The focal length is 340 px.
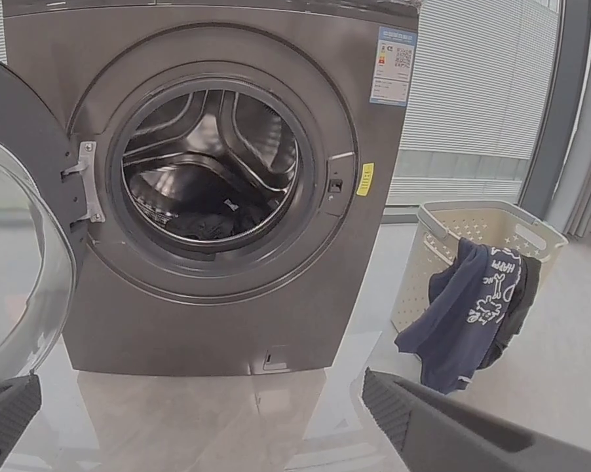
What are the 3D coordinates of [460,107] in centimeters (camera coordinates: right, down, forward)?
(78.6, -56.3, 149.8)

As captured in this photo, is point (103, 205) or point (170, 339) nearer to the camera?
point (103, 205)

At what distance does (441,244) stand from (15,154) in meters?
0.806

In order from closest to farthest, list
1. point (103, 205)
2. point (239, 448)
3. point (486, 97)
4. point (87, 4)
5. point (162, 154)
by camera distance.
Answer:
point (87, 4)
point (103, 205)
point (239, 448)
point (162, 154)
point (486, 97)

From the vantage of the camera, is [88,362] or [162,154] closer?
[88,362]

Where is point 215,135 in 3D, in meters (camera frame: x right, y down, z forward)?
(-0.173, -0.227, 0.729)

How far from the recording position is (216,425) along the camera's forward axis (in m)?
0.626

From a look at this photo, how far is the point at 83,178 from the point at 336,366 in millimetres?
698

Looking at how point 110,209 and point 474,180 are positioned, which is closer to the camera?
point 110,209

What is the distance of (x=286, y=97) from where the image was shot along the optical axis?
459 mm

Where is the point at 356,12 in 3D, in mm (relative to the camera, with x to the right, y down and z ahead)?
(98, -297, 415)

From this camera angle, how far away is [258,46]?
0.412 meters

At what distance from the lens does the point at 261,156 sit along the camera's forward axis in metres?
0.794

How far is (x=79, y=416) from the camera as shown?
21.61 inches

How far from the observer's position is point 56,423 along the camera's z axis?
1.692ft

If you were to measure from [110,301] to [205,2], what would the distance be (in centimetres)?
50.7

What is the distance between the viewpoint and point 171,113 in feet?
2.157

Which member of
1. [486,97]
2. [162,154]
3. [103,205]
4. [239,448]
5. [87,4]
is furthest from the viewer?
[486,97]

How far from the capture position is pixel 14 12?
0.277m

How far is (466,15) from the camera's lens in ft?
4.192

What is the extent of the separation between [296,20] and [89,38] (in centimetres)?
27.1

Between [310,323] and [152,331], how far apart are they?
1.021ft

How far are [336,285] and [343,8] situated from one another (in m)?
0.463
